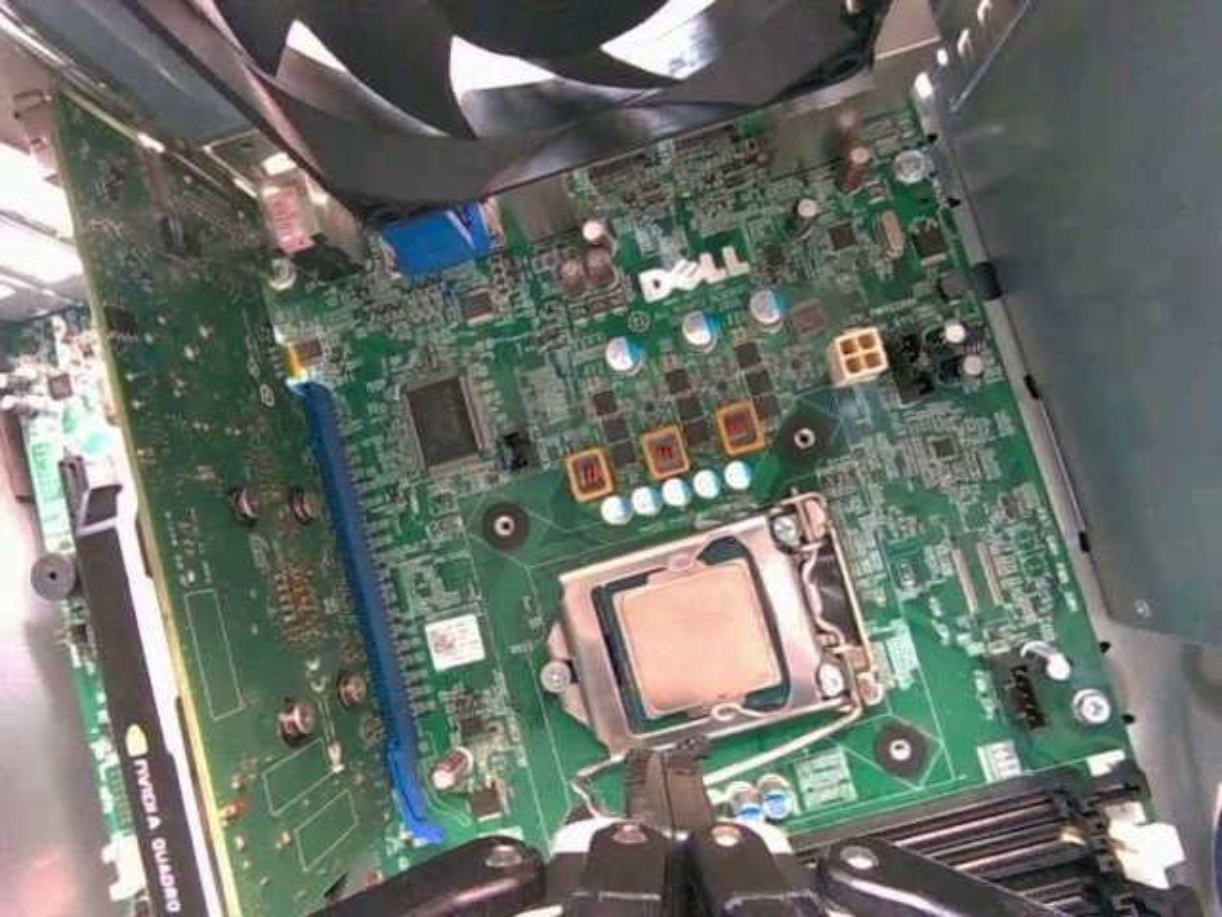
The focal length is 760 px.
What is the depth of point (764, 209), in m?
0.185
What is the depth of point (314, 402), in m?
0.181
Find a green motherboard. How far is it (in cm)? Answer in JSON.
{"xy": [506, 386], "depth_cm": 18.8}
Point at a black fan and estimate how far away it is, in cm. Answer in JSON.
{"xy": [401, 144], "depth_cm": 12.5}
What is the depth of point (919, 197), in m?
0.181
